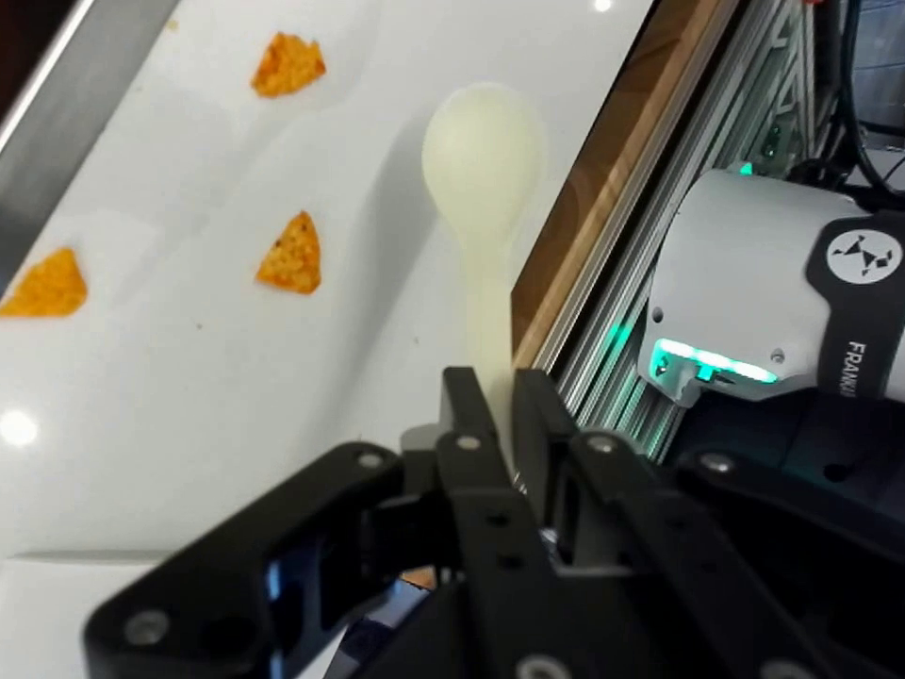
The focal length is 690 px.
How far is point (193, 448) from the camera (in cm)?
21.0
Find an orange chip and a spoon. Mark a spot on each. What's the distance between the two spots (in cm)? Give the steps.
Orange chip: pixel (287, 272), depth ≈ 21.7 cm
Spoon: pixel (485, 138), depth ≈ 20.4 cm
Offset in the image plane ≈ 7.1 cm
Depth offset = 21.7 − 20.4 = 1.3 cm
Distance = √(offset in the image plane² + depth offset²) = √(7.1² + 1.3²) = 7.2 cm
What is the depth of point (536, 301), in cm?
45.5
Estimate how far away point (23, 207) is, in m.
0.15
